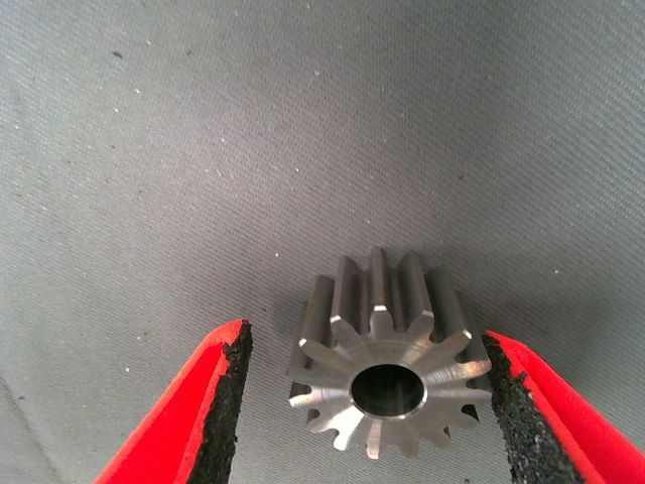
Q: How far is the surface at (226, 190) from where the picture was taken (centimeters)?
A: 8.6 centimeters
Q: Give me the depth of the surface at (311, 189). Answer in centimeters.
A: 8.5 centimeters
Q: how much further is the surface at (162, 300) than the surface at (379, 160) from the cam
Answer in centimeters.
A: 2.0 centimeters
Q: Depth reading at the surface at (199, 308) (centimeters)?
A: 10.1 centimeters
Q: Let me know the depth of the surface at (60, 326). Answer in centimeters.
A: 10.8 centimeters
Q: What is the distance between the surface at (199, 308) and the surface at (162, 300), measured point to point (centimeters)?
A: 1.0 centimeters
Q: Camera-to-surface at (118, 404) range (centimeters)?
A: 12.1 centimeters
